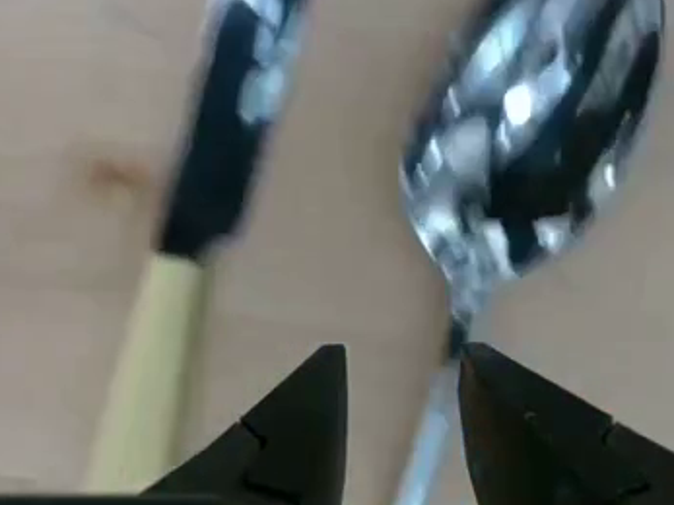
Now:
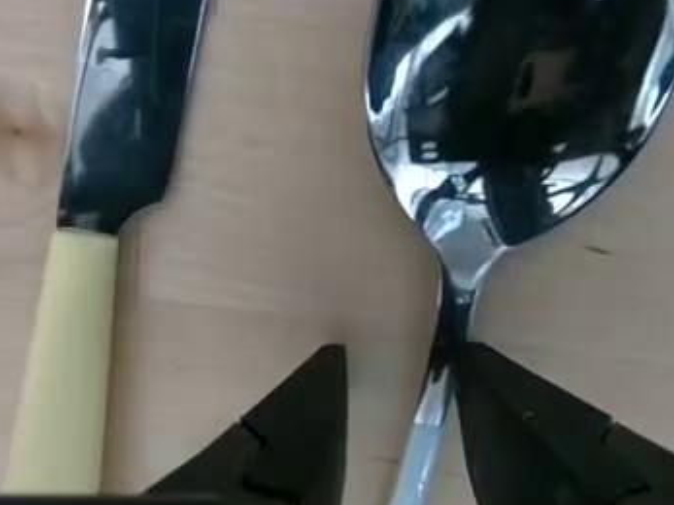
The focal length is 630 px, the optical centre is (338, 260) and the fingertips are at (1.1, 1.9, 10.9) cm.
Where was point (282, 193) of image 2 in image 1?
[325, 238]
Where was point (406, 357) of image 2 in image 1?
[415, 368]
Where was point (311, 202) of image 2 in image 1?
[347, 246]
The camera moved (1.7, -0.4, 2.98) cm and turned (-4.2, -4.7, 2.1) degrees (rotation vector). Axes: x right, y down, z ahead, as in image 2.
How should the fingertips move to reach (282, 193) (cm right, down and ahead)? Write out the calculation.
In image 1: (325, 238)
Lens distortion: small
Corrected for the turn = (325, 238) rotated by (4.2, 4.7, -2.1) degrees = (375, 191)
Parallax in x = 375 − 282 = 93 px
Pixels from centre = 375 − 338 = 37 px
Depth = (focal length × move right − pixels from centre × move ahead) ÷ parallax = (630 × 1.7 − 37 × 2.98) ÷ 93 = (1071 − 110.26) ÷ 93 = 960.74 ÷ 93 = 10.3 cm
Right of the camera = (x − centre x) × depth ÷ focal length = (282 − 338) × 10.3 ÷ 630 = -0.9 cm
Down from the camera = (y − centre y) × depth ÷ focal length = (193 − 260) × 10.3 ÷ 630 = -1.1 cm
Offset = (right, down, depth) − fingertips = (-0.9, -1.1, 10.3) − (1.1, 1.9, 10.9) = (-2.0, -3.0, -0.6) cm
Is that point where the fingertips would close? no
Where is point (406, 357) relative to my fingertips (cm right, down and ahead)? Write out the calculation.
In image 1: (415, 368)
Lens distortion: small
Corrected for the turn = (415, 368) rotated by (4.2, 4.7, -2.1) degrees = (470, 318)
Parallax in x = 470 − 406 = 64 px
Pixels from centre = 470 − 338 = 132 px
Depth = (focal length × move right − pixels from centre × move ahead) ÷ parallax = (630 × 1.7 − 132 × 2.98) ÷ 64 = (1071 − 393.36) ÷ 64 = 677.64 ÷ 64 = 10.6 cm
Right of the camera = (x − centre x) × depth ÷ focal length = (406 − 338) × 10.6 ÷ 630 = 1.1 cm
Down from the camera = (y − centre y) × depth ÷ focal length = (357 − 260) × 10.6 ÷ 630 = 1.6 cm
Offset = (right, down, depth) − fingertips = (1.1, 1.6, 10.6) − (1.1, 1.9, 10.9) = (0.0, -0.3, -0.3) cm
Is that point where the fingertips would close? yes
